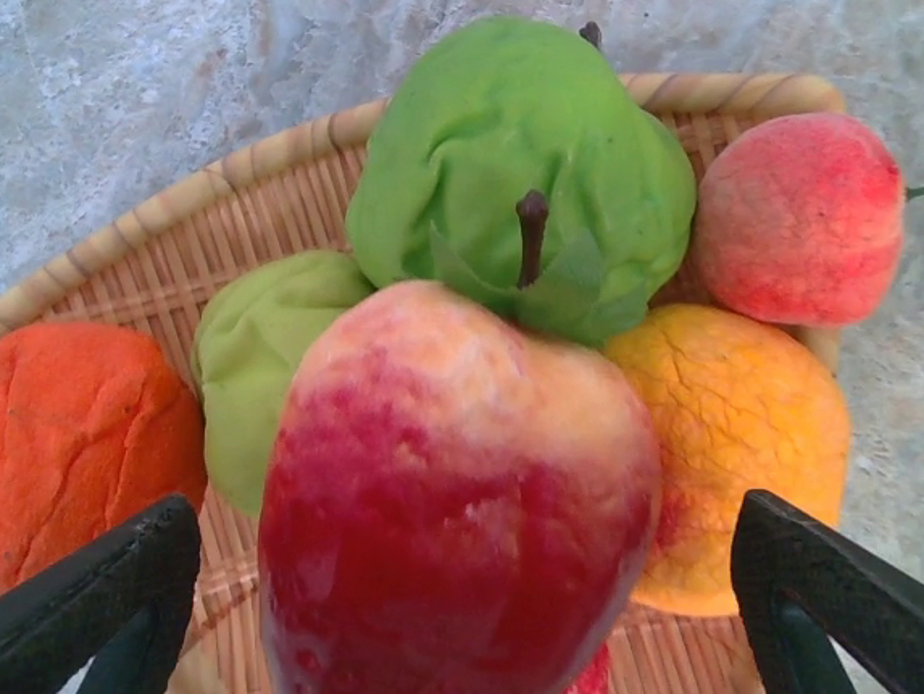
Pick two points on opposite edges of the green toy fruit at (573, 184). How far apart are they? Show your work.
Physical size ≈ 6.5 cm
Endpoints: (374, 130), (690, 217)
Apparent size = √((690 - 374)² + (217 - 130)²) = 328 px
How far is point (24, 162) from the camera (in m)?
0.20
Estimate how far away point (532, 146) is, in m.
0.11
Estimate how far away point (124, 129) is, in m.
0.20
